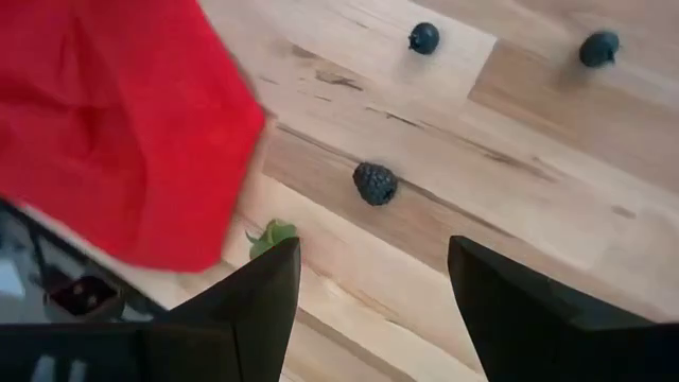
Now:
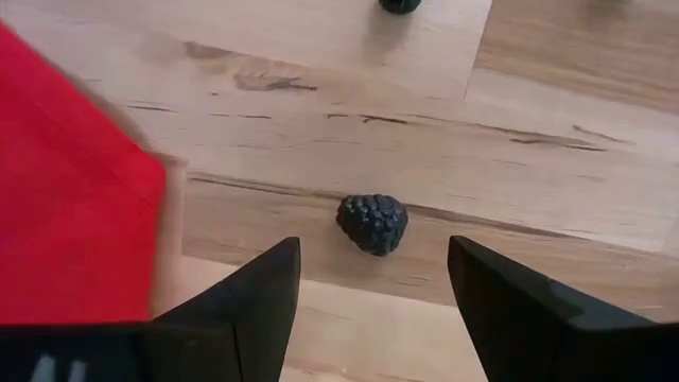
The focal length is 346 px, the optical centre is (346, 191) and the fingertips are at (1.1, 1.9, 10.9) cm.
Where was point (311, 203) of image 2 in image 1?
[342, 161]
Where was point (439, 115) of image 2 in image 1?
[437, 125]
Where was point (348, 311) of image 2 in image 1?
[349, 239]
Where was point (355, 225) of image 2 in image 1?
[361, 181]
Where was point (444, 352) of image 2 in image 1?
[410, 291]
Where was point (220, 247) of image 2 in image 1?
[283, 174]
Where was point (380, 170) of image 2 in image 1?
[391, 151]
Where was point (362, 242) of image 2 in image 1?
[363, 193]
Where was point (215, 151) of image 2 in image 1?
[295, 114]
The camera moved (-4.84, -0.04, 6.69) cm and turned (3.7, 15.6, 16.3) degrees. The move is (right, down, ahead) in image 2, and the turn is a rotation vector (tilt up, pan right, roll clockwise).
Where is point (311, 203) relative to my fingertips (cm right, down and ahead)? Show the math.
In image 1: (342, 161)
Lens distortion: small
Without the rotation = (342, 161) rotated by (-3.7, -15.6, -16.3) degrees = (241, 199)
Parallax in x = 241 − 311 = -70 px
Pixels from centre = 241 − 346 = -105 px
Depth = (focal length × move right − pixels from centre × move ahead) / parallax = (346 × (-4.84) − (-105) × 6.69) / (-70) = (-1674.64 − (-702.45)) / (-70) = -972.19 / (-70) = 13.9 cm
Right of the camera = (x − centre x) × depth / focal length = (311 − 346) × 13.9 / 346 = -1.4 cm
Down from the camera = (y − centre y) × depth / focal length = (203 − 191) × 13.9 / 346 = 0.5 cm
From the fingertips = (right, down, depth) − fingertips = (-1.4, 0.5, 13.9) − (1.1, 1.9, 10.9) = (-2.5, -1.4, 3.0) cm
Is that point where the fingertips would close? no
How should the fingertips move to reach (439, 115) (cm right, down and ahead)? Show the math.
In image 1: (437, 125)
Lens distortion: small
Without the rotation = (437, 125) rotated by (-3.7, -15.6, -16.3) degrees = (323, 140)
Parallax in x = 323 − 439 = -116 px
Pixels from centre = 323 − 346 = -23 px
Depth = (focal length × move right − pixels from centre × move ahead) / parallax = (346 × (-4.84) − (-23) × 6.69) / (-116) = (-1674.64 − (-153.87)) / (-116) = -1520.77 / (-116) = 13.1 cm
Right of the camera = (x − centre x) × depth / focal length = (439 − 346) × 13.1 / 346 = 3.5 cm
Down from the camera = (y − centre y) × depth / focal length = (115 − 191) × 13.1 / 346 = -2.9 cm
From the fingertips = (right, down, depth) − fingertips = (3.5, -2.9, 13.1) − (1.1, 1.9, 10.9) = (2.4, -4.8, 2.2) cm
Is that point where the fingertips would close? no
